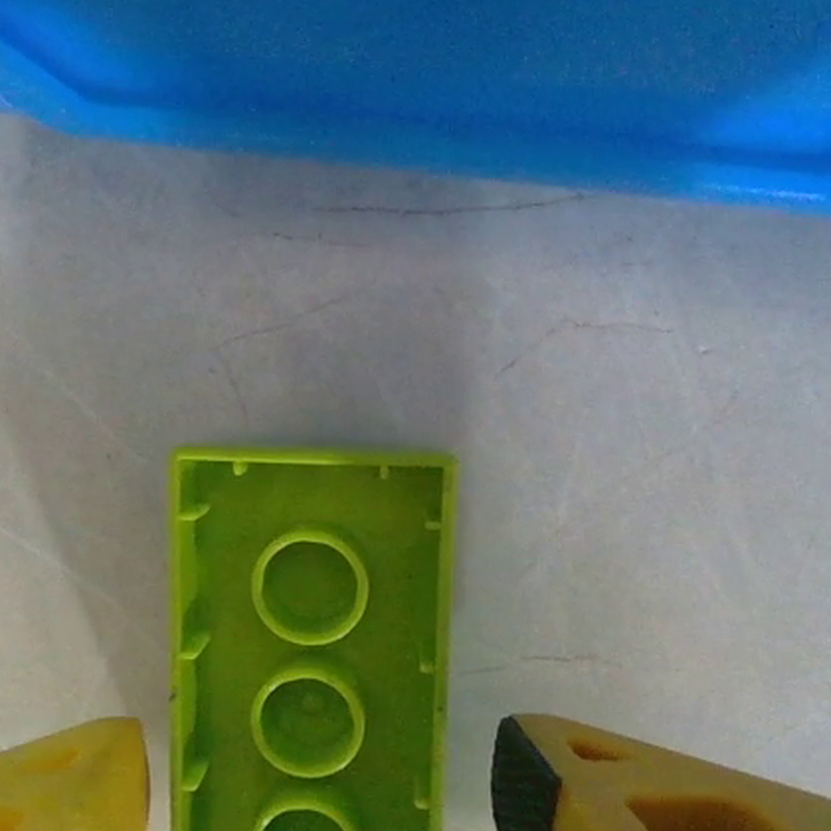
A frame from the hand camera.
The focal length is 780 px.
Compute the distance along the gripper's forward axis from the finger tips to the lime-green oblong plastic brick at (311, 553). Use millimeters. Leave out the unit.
8
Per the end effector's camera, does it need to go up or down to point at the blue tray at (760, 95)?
up
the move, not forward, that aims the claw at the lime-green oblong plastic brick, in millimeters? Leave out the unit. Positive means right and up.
[-1, 24]
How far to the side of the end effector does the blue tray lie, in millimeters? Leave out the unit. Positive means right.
30
